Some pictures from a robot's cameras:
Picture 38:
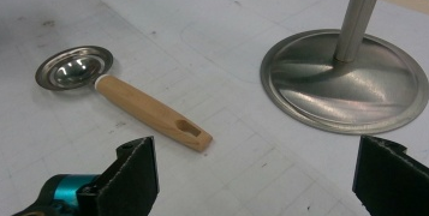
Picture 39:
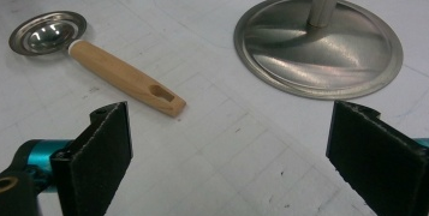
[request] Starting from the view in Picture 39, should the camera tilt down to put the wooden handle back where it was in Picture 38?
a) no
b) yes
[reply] a
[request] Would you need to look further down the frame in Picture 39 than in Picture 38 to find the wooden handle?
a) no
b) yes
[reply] a
